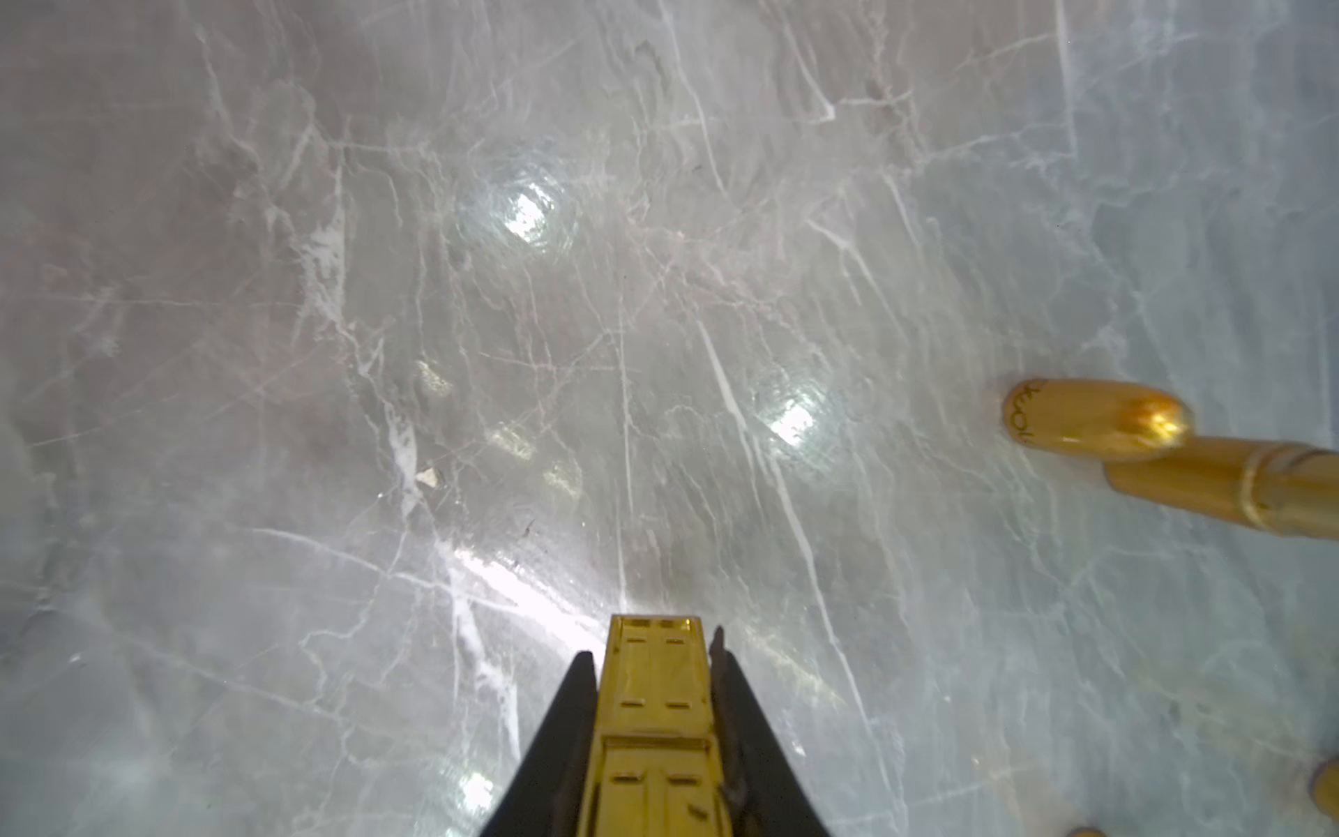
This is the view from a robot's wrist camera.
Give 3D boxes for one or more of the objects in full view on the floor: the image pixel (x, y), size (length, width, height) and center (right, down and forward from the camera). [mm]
gold metal tube: [1105, 420], [17, 16, 37], [105, -1, 123] mm

